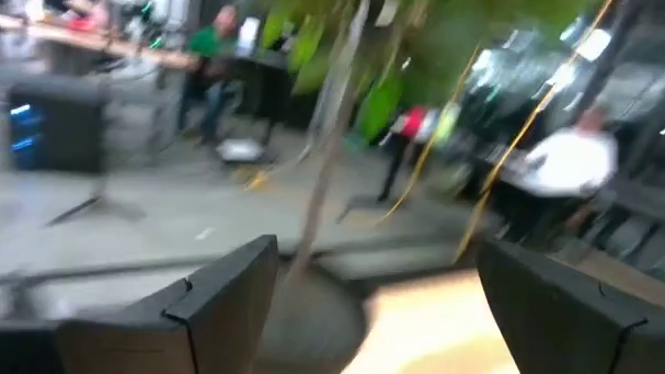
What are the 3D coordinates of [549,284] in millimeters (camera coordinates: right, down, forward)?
(44, 20, 71)

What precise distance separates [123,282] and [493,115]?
120.75 inches

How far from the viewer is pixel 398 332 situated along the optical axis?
398mm

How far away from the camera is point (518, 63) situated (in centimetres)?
304.3

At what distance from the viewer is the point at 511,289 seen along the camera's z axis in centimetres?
8.5

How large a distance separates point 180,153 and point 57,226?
4.800 ft

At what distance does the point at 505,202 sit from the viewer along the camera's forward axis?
2.016 m

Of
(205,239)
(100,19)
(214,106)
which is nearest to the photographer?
(205,239)

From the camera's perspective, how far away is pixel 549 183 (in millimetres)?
2056

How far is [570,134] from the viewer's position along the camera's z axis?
2222 mm

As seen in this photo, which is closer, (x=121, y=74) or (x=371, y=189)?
(x=121, y=74)

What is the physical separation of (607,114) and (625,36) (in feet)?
1.929

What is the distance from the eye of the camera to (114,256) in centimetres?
167.3

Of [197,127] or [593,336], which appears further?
[197,127]

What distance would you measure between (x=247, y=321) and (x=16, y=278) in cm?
183.5

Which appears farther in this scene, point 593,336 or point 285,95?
point 285,95

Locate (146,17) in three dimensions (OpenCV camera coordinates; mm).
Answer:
(-1425, -1300, 2708)

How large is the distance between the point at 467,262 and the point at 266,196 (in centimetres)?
231.1

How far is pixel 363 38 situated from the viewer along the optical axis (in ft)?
0.629

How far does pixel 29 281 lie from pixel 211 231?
862 mm

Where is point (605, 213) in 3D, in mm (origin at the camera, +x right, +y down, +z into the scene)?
(753, 72, 958)

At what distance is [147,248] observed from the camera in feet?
5.908

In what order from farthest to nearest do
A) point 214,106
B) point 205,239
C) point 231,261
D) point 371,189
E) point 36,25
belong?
point 371,189, point 214,106, point 36,25, point 205,239, point 231,261
